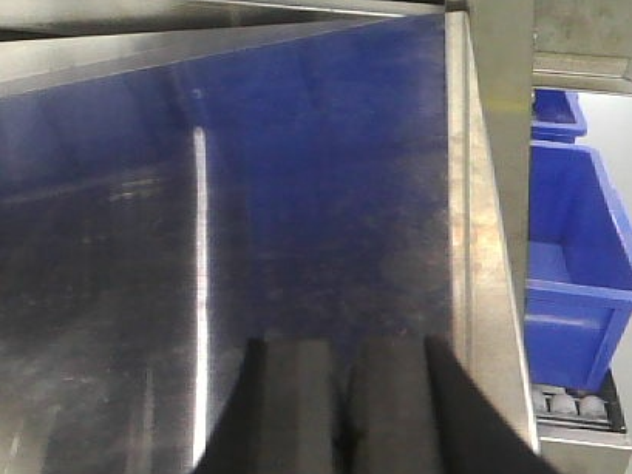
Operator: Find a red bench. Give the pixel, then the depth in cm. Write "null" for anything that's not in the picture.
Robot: null
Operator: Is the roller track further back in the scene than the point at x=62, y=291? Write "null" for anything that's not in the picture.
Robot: yep
